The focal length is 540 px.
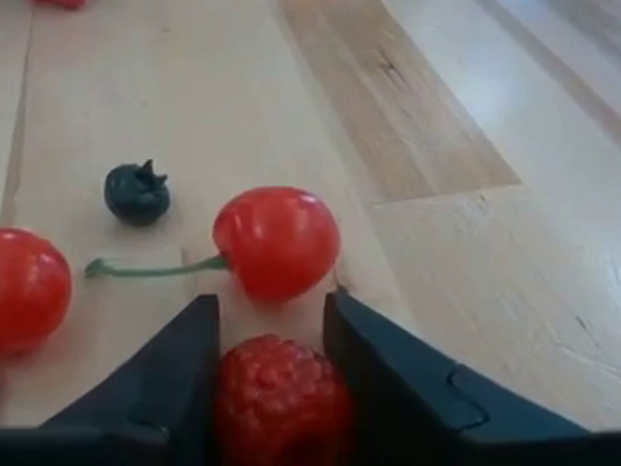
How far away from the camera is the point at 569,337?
0.393 ft

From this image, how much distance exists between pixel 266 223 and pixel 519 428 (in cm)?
5.6

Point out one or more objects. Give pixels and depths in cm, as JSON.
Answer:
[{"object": "raspberry", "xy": [280, 416], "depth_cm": 7.9}, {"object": "blueberry", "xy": [138, 193], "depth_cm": 12.3}]

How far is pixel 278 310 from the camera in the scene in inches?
4.60

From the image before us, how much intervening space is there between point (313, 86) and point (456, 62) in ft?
0.163

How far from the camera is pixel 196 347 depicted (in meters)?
0.078

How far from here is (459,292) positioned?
4.91 inches

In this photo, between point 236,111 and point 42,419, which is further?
point 236,111

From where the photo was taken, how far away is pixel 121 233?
4.97 inches

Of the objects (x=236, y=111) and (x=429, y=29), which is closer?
(x=236, y=111)

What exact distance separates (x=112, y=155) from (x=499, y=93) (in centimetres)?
11.9

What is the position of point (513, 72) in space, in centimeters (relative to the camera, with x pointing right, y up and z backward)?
(6.4, 5.2, -18.5)

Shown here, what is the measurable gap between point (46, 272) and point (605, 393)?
0.108 meters

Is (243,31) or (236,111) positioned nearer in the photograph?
(236,111)

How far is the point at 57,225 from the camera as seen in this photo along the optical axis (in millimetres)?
126

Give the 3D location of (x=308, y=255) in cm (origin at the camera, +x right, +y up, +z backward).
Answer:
(-0.1, -0.4, -10.4)

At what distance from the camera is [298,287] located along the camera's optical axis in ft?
0.349

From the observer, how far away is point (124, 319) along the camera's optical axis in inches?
4.37
